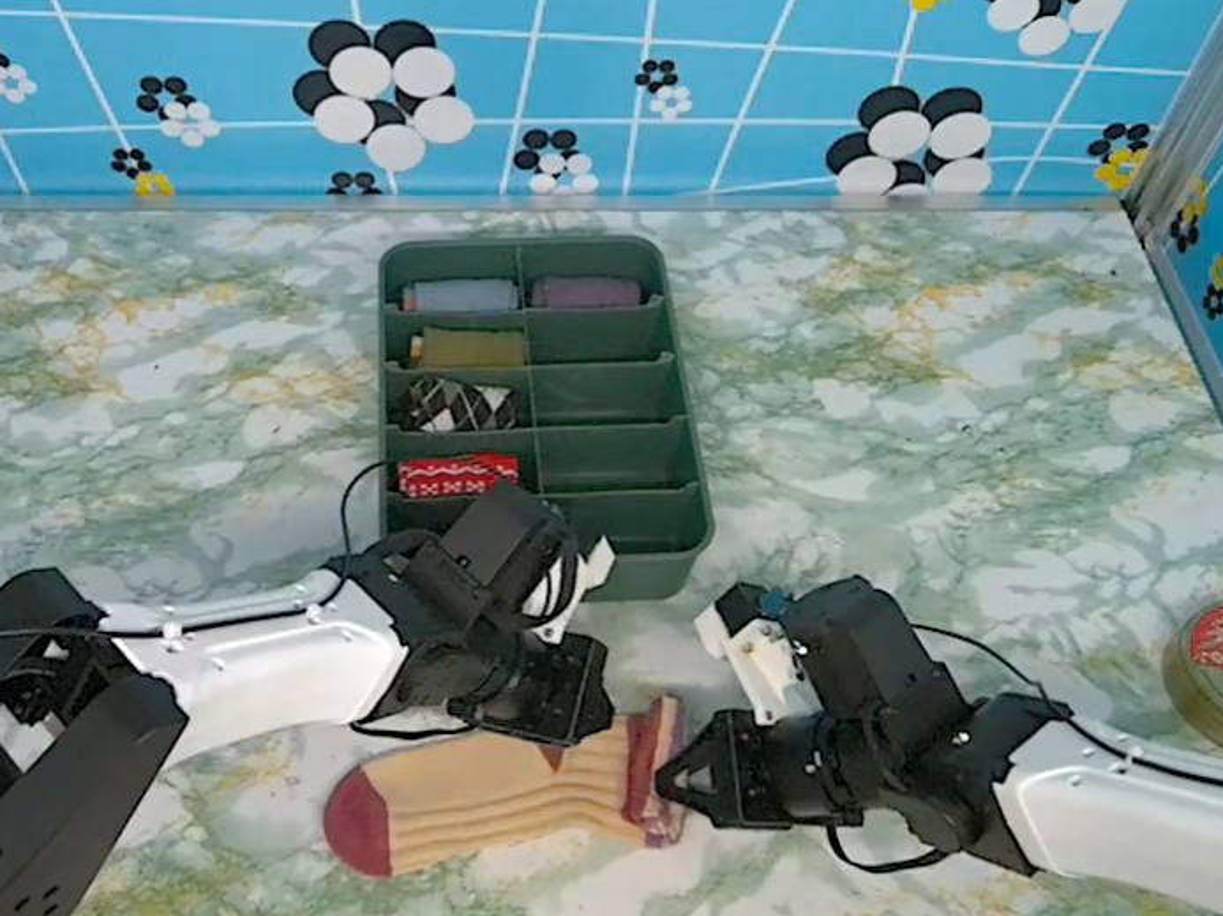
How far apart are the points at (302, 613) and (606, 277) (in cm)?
55.6
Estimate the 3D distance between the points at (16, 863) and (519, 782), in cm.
47.4
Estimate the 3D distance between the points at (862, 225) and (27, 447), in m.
0.771
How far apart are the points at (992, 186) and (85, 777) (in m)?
1.061
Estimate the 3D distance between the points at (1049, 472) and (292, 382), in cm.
62.0
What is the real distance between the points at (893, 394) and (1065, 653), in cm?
24.4
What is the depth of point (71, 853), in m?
0.471
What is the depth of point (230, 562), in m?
0.993
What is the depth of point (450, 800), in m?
0.863
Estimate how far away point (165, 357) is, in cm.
111.8
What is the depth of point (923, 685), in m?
0.703
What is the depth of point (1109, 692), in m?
0.922
